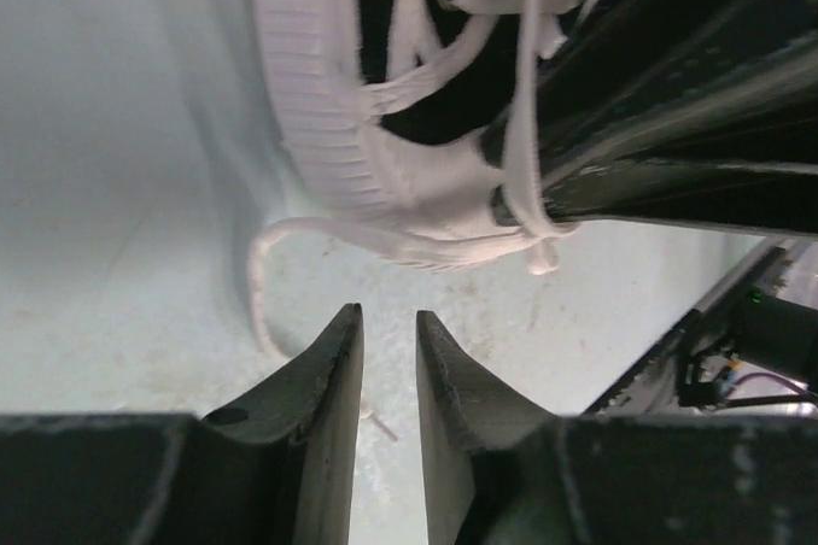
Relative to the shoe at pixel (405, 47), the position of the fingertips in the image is lower.
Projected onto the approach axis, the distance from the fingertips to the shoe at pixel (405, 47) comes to 1.2 inches.
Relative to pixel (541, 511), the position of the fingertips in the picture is higher.
